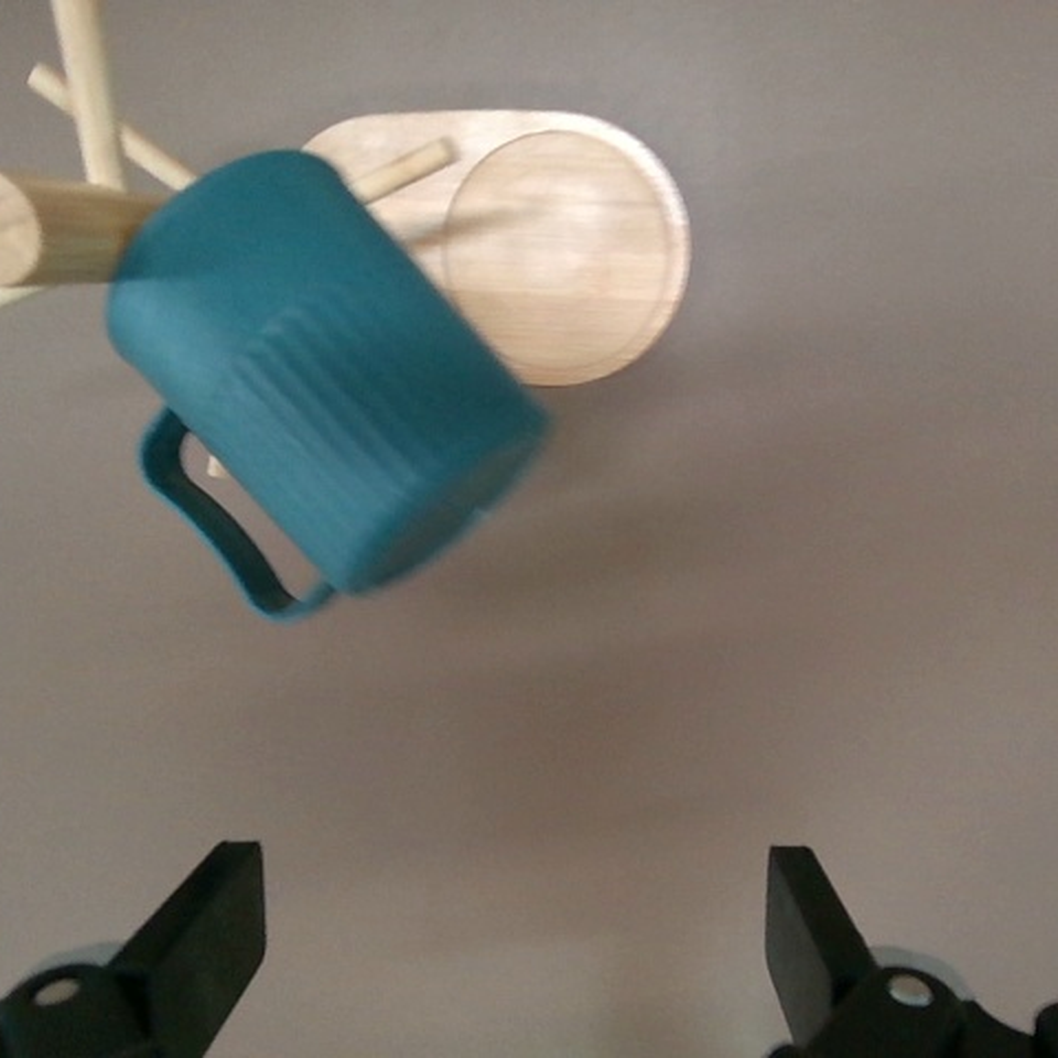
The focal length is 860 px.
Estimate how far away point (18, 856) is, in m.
0.566
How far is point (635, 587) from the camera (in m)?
0.514
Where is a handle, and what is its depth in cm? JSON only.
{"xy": [162, 463], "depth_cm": 26.5}
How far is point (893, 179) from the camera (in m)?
0.446
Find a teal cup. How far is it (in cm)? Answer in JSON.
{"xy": [298, 347], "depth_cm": 20.5}
